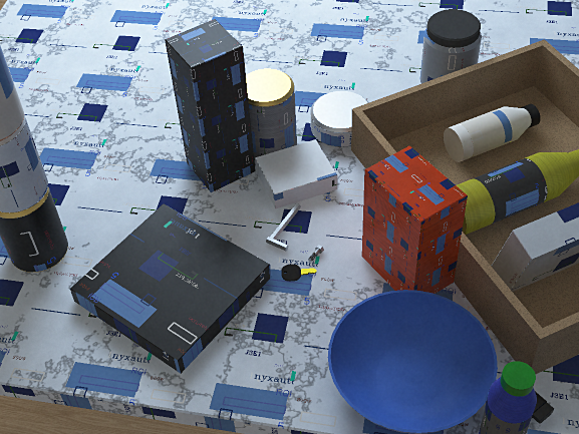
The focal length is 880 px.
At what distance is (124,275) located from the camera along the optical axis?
103.6cm

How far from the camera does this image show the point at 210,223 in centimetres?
112.2

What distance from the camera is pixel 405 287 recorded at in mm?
1009

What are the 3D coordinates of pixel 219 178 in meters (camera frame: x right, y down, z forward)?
(-0.092, -0.050, 1.148)

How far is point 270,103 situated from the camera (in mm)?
1108

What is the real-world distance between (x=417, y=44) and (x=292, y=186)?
374 mm

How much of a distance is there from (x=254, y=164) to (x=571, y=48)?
0.525 meters

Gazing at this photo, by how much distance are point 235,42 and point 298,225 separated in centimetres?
24.4

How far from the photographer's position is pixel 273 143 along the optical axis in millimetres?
1158

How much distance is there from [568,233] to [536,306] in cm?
10.0

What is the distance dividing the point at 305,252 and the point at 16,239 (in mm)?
349

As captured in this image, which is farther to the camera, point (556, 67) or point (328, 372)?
point (556, 67)

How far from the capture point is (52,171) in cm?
119.7

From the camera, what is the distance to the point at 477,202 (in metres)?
1.049

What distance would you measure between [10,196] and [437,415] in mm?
524

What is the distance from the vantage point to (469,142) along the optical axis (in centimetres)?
114.0

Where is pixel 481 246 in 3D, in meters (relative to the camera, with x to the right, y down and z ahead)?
(0.233, 0.035, 1.075)

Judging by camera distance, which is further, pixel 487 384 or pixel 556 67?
pixel 556 67

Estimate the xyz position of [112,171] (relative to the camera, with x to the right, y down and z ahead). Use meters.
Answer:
(-0.242, -0.062, 1.192)

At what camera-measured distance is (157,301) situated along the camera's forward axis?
3.311 ft
